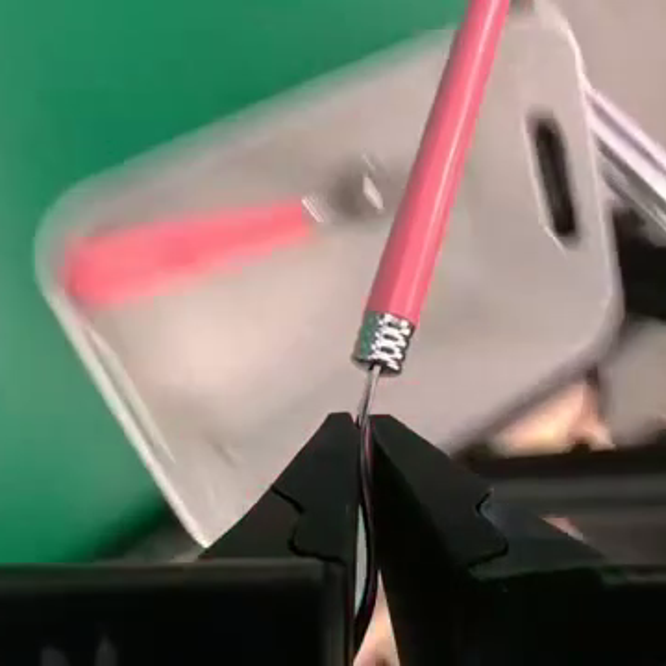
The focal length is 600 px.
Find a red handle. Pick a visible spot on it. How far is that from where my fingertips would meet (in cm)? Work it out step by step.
Where the fingertips would meet: pixel (362, 444), depth ~ 11.0 cm
Red handle: pixel (126, 265), depth ~ 23.8 cm
Forward = object depth - fingertip depth = 23.8 - 11.0 = 12.8 cm
Right of the fingertips ~ -8.2 cm
Down from the fingertips ~ -4.8 cm
Distance = sqrt(forward**2 + right**2 + down**2) = sqrt(12.8**2 + (-8.2)**2 + (-4.8)**2) = 15.9 cm
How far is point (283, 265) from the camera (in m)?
0.27
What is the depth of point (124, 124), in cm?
23.7
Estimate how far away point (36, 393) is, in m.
0.25
